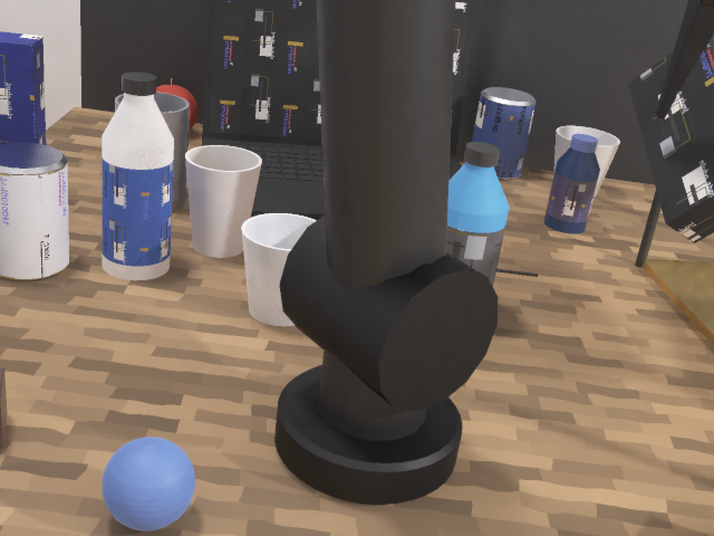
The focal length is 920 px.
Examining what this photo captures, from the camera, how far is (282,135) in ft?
4.03

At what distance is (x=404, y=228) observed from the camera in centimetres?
55.1

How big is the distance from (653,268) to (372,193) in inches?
22.61

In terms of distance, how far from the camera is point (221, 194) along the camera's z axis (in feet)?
2.92

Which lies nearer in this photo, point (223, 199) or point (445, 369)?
point (445, 369)

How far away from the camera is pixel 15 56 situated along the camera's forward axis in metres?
0.88

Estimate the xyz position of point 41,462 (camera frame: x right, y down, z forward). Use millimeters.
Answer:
(-212, 131, 619)

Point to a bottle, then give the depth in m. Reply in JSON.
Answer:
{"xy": [573, 187], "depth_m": 1.075}

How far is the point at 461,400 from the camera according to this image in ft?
2.46

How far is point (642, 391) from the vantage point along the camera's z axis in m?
0.80

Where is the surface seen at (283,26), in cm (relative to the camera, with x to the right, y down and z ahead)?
(-9.4, -31.0, 118.0)

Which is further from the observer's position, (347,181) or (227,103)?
(227,103)

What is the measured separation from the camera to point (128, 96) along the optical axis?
80.8cm

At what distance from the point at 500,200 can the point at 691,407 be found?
240 mm

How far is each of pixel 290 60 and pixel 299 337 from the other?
511mm

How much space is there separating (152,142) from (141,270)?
125 mm

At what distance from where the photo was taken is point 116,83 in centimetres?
135.4

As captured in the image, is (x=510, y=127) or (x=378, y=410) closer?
(x=378, y=410)

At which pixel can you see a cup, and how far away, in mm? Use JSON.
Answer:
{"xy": [220, 197], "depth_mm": 892}

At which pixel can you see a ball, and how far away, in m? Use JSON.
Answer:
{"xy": [148, 484], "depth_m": 0.544}
